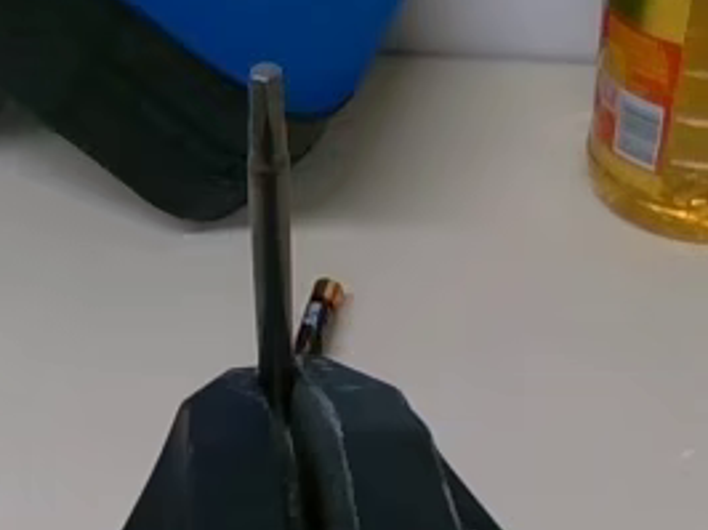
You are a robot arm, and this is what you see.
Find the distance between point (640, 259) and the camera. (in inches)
The camera is 18.5 inches from point (640, 259).
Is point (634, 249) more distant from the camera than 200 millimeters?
Yes.
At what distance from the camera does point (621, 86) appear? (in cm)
45.0 centimeters, roughly.
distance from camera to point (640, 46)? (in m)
0.432 meters or so.
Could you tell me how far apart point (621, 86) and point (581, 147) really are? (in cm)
They're about 8.1 centimeters apart.
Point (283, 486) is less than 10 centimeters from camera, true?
Yes.
